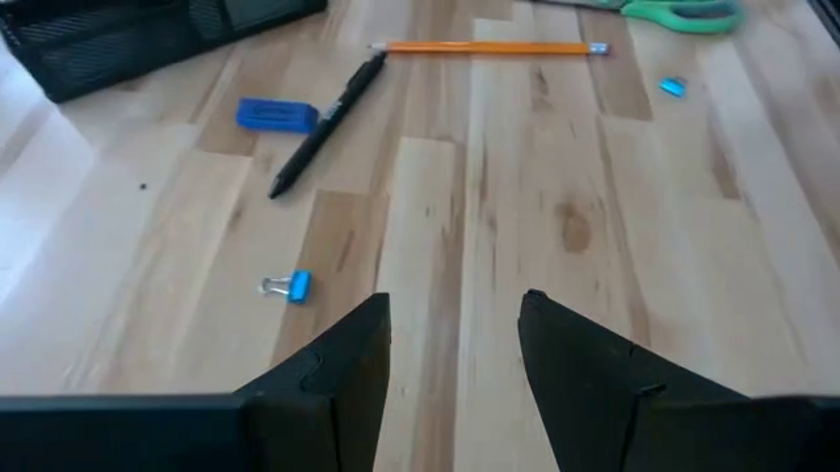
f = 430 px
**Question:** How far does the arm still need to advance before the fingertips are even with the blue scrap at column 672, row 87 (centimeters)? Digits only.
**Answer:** 23.5

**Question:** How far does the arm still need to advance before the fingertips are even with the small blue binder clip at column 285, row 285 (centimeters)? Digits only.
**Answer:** 9.7

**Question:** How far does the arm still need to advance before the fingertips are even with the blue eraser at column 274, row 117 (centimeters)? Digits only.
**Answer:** 17.7

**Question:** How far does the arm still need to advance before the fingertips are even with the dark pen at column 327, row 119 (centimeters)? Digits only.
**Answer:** 17.9

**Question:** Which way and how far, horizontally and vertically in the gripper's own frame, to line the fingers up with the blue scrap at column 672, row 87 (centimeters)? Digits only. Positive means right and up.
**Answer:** 17.3, 5.5

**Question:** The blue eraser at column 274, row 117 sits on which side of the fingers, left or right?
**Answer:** left

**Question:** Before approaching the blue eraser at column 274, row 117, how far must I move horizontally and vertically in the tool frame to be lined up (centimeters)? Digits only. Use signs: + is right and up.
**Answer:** -10.3, 3.7

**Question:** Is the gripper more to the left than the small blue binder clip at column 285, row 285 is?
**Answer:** no

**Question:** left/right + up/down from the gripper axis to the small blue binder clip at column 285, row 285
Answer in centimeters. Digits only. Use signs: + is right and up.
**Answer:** -8.0, -3.9

